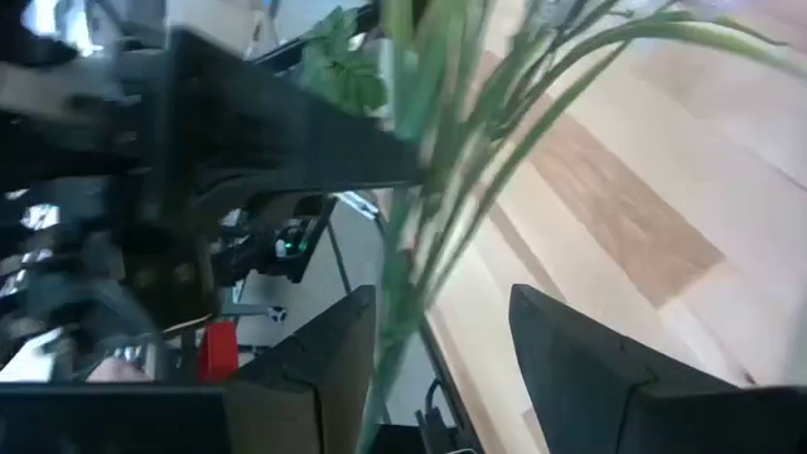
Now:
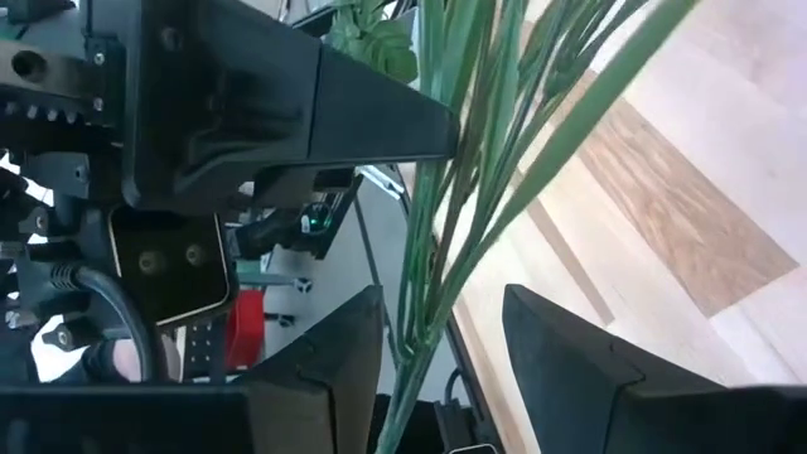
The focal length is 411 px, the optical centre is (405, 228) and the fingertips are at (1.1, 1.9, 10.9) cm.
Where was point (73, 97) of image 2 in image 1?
[103, 131]
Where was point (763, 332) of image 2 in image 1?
[704, 320]
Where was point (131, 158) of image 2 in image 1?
[155, 180]
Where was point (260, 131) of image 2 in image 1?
[262, 160]
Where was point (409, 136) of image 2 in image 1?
[384, 167]
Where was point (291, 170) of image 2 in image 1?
[282, 195]
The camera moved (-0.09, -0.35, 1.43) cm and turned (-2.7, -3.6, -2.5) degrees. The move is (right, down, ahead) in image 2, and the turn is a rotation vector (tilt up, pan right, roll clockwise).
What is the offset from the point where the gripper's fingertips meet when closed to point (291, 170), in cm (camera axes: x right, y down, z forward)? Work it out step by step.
In image 1: (282, 195)
Lens distortion: small, but there's too little parallax to triangulate reliably
Depth by eye ≈ 13.7 cm
Right of the camera = (x - centre x) · depth / focal length = (291 - 405) · 13.7 / 411 = -3.8 cm
Down from the camera = (y - centre y) · depth / focal length = (170 - 228) · 13.7 / 411 = -1.9 cm
Offset = (right, down, depth) - fingertips = (-3.8, -1.9, 13.7) - (1.1, 1.9, 10.9) = (-4.9, -3.8, 2.8) cm
Between the fingers? no
